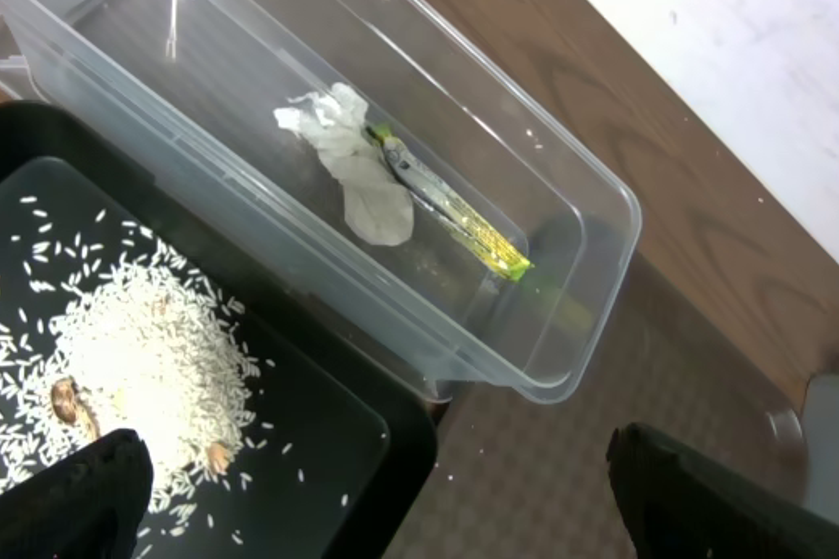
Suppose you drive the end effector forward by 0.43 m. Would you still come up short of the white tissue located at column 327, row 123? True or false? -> False.
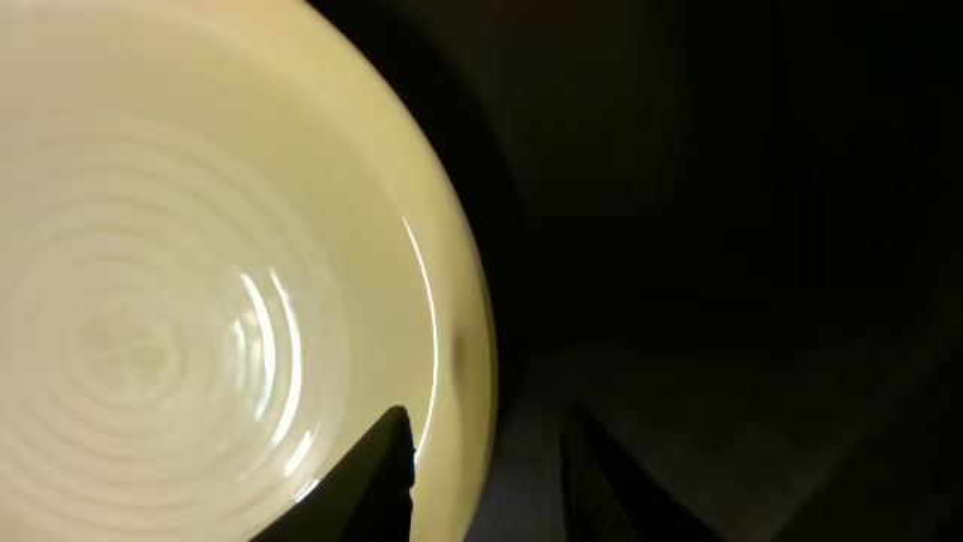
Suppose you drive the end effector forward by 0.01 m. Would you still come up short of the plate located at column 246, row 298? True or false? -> True.
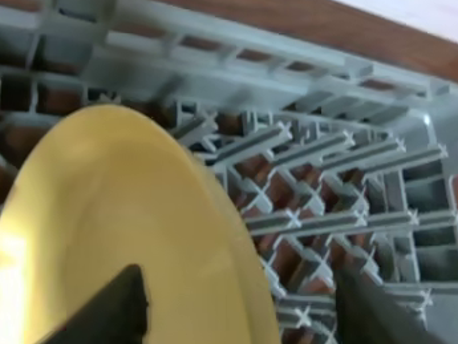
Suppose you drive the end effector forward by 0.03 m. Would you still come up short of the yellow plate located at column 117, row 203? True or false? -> True.
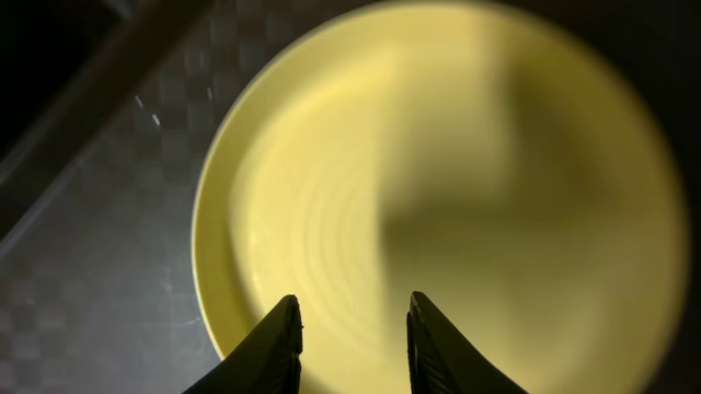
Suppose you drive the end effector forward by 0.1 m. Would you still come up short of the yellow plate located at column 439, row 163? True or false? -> False.
